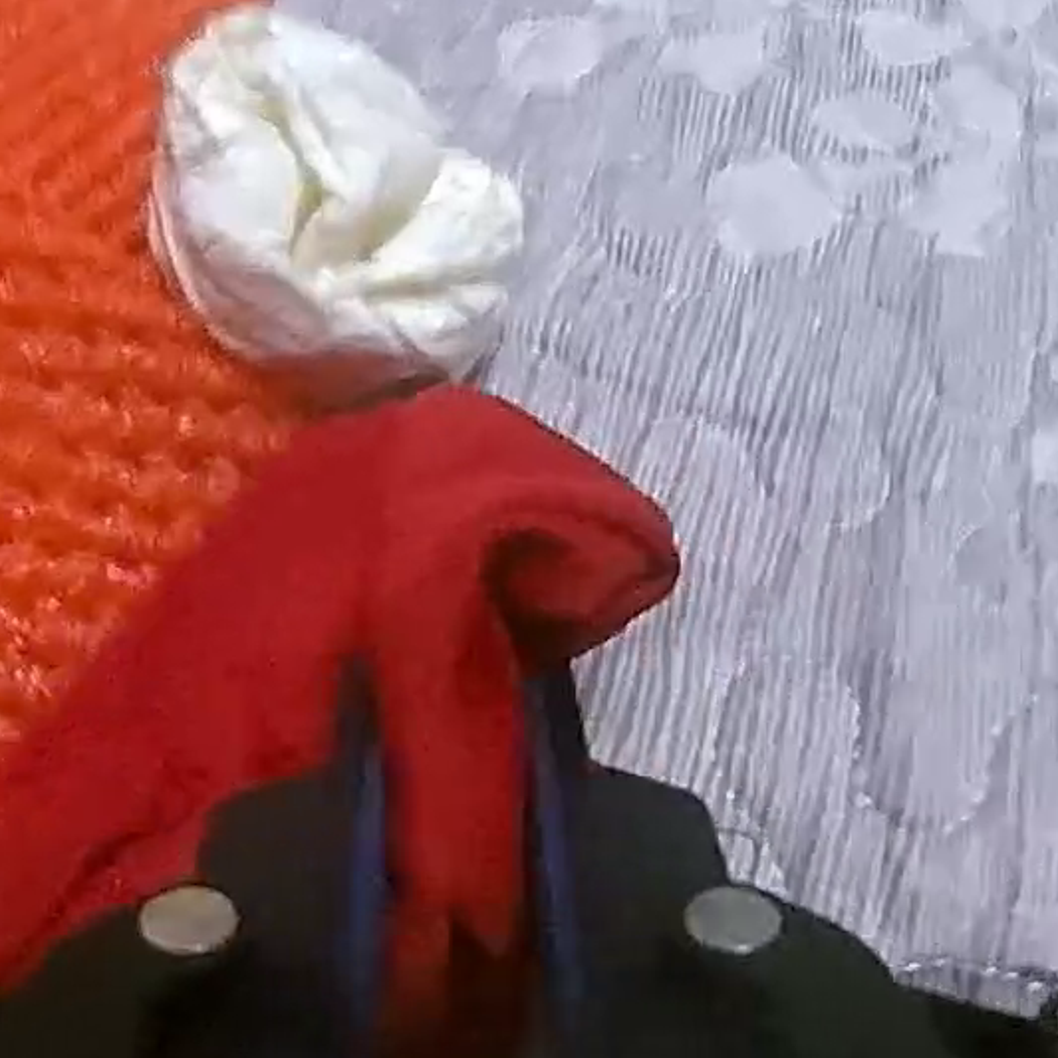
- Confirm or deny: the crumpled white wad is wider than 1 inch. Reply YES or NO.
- YES
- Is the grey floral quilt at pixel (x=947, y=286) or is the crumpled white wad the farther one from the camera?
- The grey floral quilt
